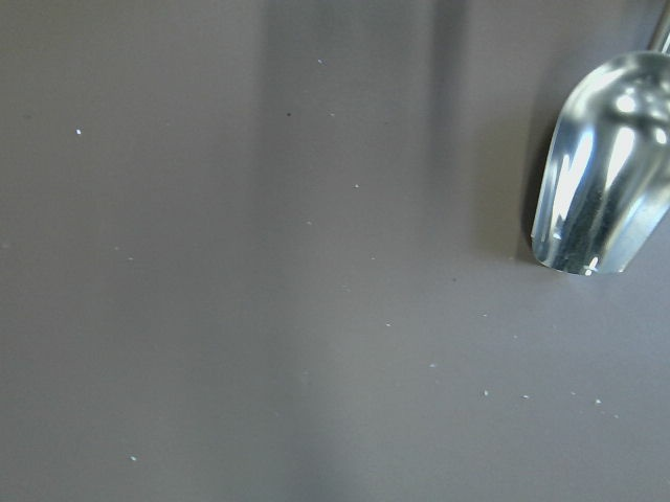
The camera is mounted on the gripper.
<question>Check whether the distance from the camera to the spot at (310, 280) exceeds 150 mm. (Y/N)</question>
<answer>Y.</answer>
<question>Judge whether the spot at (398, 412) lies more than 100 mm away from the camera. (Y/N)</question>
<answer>Y.</answer>
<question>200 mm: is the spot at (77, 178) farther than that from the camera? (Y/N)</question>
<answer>Y.</answer>
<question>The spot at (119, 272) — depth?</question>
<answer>~339 mm.</answer>
